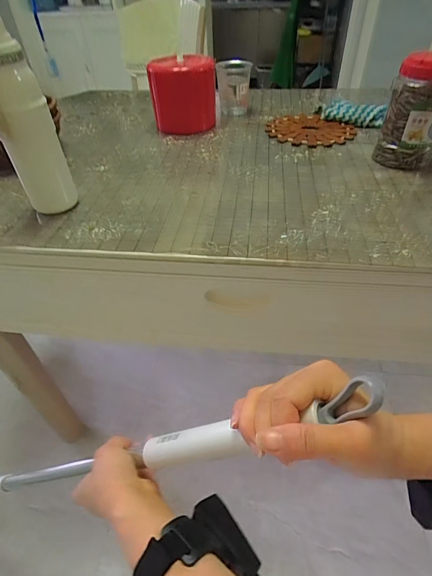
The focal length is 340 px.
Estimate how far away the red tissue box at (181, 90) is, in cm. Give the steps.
Opposite edges: (184, 54), (184, 135)
Physical span ≈ 18.3 cm
Span in the image = 135 - 54 = 81 px
Distance = focal length · physical span / span in the image = 340 · 18.3 / 81 = 76.8 cm
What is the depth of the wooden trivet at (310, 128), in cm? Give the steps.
Opposite edges: (264, 129), (357, 132)
Physical span ≈ 20.9 cm
Span in the image = √((357 - 264)² + (132 - 129)²) = 93 px
Distance = focal length · physical span / span in the image = 340 · 20.9 / 93 = 76.4 cm
